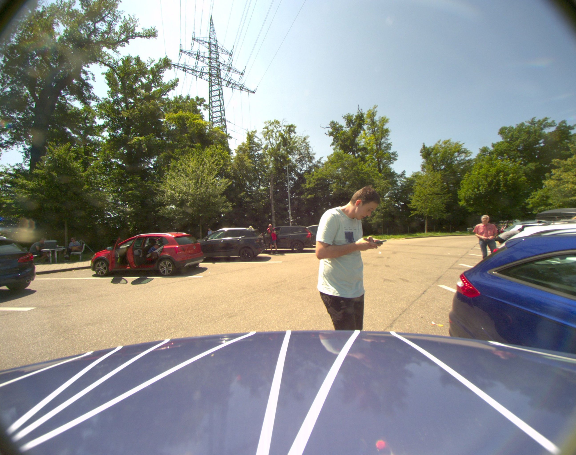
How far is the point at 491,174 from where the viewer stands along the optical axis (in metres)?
24.2

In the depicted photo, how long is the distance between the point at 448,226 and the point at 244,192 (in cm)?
3845

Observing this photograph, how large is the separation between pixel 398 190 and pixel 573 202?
71.5ft

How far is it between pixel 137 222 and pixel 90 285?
51.5 feet

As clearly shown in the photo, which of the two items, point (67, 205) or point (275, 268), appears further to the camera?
point (67, 205)

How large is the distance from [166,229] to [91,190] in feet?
26.4

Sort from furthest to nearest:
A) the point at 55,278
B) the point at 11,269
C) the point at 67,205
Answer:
the point at 67,205 > the point at 55,278 > the point at 11,269

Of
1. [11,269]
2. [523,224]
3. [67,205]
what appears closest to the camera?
[11,269]

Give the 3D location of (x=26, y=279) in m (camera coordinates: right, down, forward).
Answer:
(-6.98, 1.33, 5.37)

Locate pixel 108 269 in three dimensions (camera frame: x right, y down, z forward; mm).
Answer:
(-6261, 1366, 6997)

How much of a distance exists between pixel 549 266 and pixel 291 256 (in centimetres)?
1016

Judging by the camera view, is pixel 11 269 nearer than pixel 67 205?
Yes

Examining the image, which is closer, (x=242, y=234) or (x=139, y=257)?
(x=139, y=257)

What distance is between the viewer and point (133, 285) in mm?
6446

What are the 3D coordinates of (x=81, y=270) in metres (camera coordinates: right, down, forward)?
(-8.73, 1.73, 8.52)

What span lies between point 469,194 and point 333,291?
108 ft

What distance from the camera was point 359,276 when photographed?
159 centimetres

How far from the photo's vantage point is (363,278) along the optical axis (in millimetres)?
1634

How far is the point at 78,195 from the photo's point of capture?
12.1 meters

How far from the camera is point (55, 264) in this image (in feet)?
32.3

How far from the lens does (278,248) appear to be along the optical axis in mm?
12128

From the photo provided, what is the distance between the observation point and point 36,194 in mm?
11446

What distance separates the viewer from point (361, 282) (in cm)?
159
